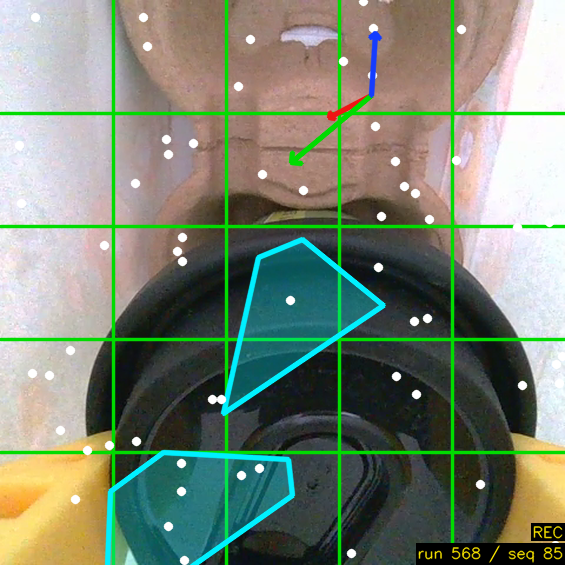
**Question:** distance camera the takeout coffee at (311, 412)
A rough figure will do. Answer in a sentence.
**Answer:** That's 0.07 meters.

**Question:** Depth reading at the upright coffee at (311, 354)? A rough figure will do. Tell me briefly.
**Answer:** Roughly 0.07 meters.

